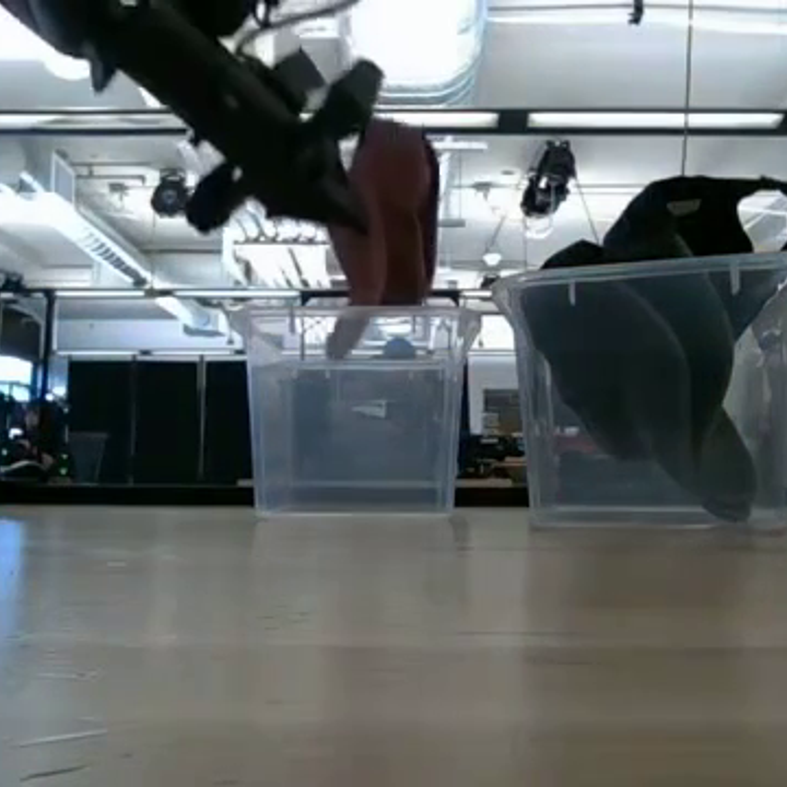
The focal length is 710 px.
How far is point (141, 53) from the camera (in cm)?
44.3
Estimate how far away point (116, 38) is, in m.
0.44
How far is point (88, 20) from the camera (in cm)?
45.8
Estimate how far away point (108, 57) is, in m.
0.43
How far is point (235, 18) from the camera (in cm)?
48.3
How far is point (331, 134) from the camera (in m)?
0.46
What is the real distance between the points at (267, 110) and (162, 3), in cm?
8.8
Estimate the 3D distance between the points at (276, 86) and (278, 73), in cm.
0.9
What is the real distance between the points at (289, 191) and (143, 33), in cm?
13.8
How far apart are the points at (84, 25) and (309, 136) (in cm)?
15.7
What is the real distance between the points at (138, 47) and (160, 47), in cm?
1.3
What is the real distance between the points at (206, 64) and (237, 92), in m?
0.03
